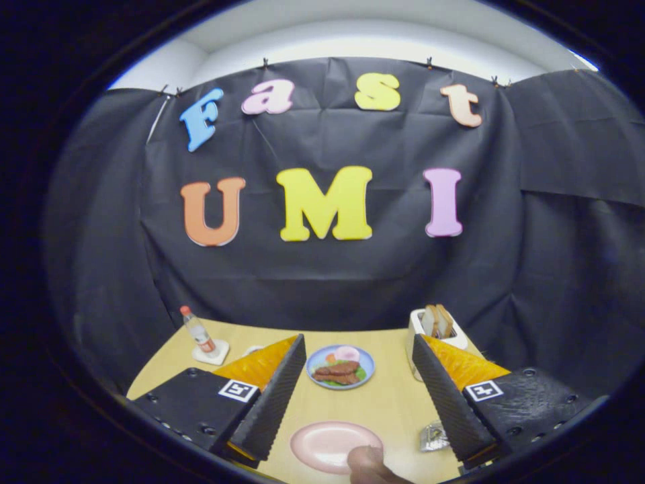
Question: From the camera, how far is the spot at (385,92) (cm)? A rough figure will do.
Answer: 67

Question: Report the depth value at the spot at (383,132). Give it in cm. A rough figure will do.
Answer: 71

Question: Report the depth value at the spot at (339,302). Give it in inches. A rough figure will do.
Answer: 32

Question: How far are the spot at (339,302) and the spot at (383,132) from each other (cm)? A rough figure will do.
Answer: 78

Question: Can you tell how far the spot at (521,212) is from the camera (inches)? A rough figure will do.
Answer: 26

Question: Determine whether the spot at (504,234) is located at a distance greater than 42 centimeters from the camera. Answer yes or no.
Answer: Yes.

